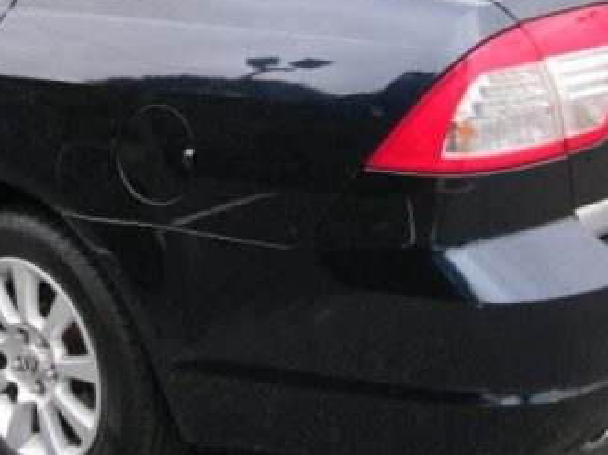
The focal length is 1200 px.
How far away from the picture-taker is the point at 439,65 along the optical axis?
214cm

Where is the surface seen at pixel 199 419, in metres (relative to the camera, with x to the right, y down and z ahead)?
(-0.22, 0.40, 2.51)

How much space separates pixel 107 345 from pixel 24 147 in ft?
1.54

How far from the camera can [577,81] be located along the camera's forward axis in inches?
88.6

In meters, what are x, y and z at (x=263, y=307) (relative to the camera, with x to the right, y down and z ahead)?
(-0.08, 0.15, 2.34)

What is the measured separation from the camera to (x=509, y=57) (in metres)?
2.17

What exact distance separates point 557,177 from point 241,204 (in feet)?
1.91

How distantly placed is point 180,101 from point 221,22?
0.58 feet

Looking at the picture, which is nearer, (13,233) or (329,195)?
(329,195)

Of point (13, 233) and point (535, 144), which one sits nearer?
point (535, 144)

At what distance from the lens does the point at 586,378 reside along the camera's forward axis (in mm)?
2253

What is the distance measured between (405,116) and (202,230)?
47cm

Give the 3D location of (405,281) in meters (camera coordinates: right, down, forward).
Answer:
(0.18, 0.10, 2.19)

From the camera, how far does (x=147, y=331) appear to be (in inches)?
98.4

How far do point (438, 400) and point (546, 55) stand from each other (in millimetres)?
656

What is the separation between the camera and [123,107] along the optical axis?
2426 mm

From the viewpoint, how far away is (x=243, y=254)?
2.32m

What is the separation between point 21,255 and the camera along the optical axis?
2.69m

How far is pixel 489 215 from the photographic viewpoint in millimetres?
2175

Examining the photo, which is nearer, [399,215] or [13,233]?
[399,215]

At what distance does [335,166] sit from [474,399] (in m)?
0.49
